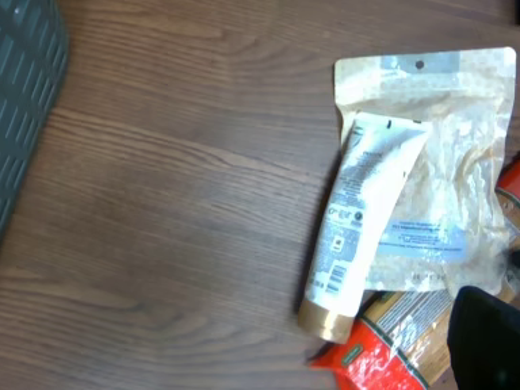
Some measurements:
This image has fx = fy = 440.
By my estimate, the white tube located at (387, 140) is 40.7 cm from the camera.
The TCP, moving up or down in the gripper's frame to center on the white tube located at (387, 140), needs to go 9.4 cm down.
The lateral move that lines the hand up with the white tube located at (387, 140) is 16.1 cm to the right.
